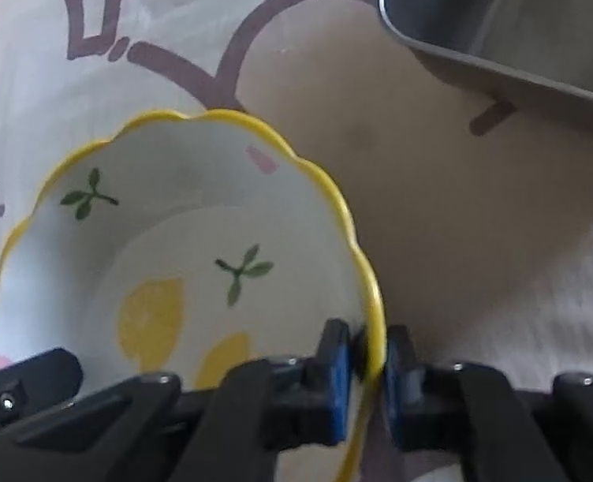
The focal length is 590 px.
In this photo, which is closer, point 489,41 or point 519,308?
point 519,308

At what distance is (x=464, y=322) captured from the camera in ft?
0.57

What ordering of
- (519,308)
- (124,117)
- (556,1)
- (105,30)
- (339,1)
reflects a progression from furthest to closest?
(105,30)
(124,117)
(339,1)
(556,1)
(519,308)

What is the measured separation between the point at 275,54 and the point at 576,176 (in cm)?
13.1

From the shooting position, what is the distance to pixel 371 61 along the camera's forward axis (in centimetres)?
21.6

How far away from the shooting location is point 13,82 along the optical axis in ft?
1.03

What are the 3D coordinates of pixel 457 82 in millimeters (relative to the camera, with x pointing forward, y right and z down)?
(174, 50, -49)

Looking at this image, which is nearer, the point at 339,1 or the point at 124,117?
the point at 339,1

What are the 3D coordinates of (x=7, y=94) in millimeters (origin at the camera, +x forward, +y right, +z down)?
(313, -175, -83)

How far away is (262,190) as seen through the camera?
18.1 centimetres

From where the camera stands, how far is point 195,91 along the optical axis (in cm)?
24.8

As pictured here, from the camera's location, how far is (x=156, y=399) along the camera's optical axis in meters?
0.08

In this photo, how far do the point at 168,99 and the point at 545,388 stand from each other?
193mm

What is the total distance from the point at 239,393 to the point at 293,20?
0.626ft

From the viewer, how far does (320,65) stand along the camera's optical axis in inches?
8.84

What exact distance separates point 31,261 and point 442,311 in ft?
0.47

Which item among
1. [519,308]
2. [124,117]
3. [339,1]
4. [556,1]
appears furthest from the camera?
[124,117]

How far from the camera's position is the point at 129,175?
19.8cm

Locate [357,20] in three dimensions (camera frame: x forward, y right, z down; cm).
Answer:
(22.4, 2.3, -8.9)

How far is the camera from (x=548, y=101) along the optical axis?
0.15m

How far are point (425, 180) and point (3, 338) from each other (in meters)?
0.16

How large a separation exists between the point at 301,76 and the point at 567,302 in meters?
0.13

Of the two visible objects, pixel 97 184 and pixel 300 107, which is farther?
pixel 300 107
